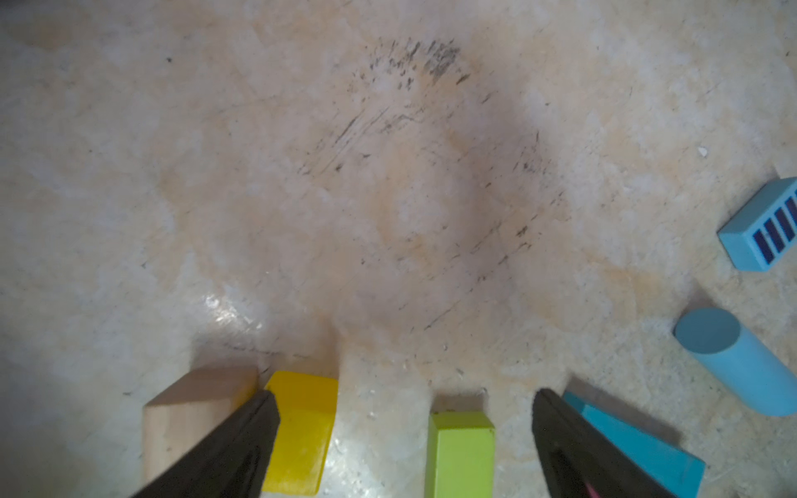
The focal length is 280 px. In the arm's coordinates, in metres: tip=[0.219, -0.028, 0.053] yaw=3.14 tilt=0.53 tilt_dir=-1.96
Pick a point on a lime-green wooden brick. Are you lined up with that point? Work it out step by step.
Lime-green wooden brick: pixel (460, 450)
Where the gripper would land: (383, 356)
Offset right in the picture ≈ 0.035 m
Offset up in the picture ≈ -0.039 m
Picture right, in the arm's axes = (cos(yaw), sin(yaw)) = (cos(3.14), sin(3.14)) = (-1.000, 0.002)
Picture up, in the arm's axes = (-sin(yaw), cos(yaw)) = (-0.002, -1.000)
Move = offset right · picture right + offset up · picture up = 0.035 · (-1.000, 0.002) + (-0.039) · (-0.002, -1.000) = (-0.035, 0.039) m
Target = tip + move = (0.219, -0.028) + (-0.035, 0.039) = (0.184, 0.011) m
Length of the move = √((-0.035)² + 0.039²) = 0.052 m
Lined up (within 0.02 m)? 0.052 ≥ 0.02, so no
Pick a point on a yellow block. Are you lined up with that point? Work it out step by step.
Yellow block: pixel (305, 395)
Where the gripper would land: (383, 356)
Offset right in the picture ≈ -0.035 m
Offset up in the picture ≈ -0.006 m
Picture right, in the arm's axes = (cos(yaw), sin(yaw)) = (cos(3.14), sin(3.14)) = (-1.000, 0.002)
Picture up, in the arm's axes = (-sin(yaw), cos(yaw)) = (-0.002, -1.000)
Move = offset right · picture right + offset up · picture up = -0.035 · (-1.000, 0.002) + (-0.006) · (-0.002, -1.000) = (0.035, 0.006) m
Target = tip + move = (0.219, -0.028) + (0.035, 0.006) = (0.254, -0.022) m
Length of the move = √(0.035² + 0.006²) = 0.036 m
Lined up (within 0.02 m)? 0.036 ≥ 0.02, so no
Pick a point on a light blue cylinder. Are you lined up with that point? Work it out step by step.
Light blue cylinder: pixel (710, 330)
Where the gripper would land: (383, 356)
Offset right in the picture ≈ 0.182 m
Offset up in the picture ≈ 0.006 m
Picture right, in the arm's axes = (cos(yaw), sin(yaw)) = (cos(3.14), sin(3.14)) = (-1.000, 0.002)
Picture up, in the arm's axes = (-sin(yaw), cos(yaw)) = (-0.002, -1.000)
Move = offset right · picture right + offset up · picture up = 0.182 · (-1.000, 0.002) + 0.006 · (-0.002, -1.000) = (-0.182, -0.006) m
Target = tip + move = (0.219, -0.028) + (-0.182, -0.006) = (0.037, -0.034) m
Length of the move = √((-0.182)² + (-0.006)²) = 0.182 m
Lined up (within 0.02 m)? 0.182 ≥ 0.02, so no
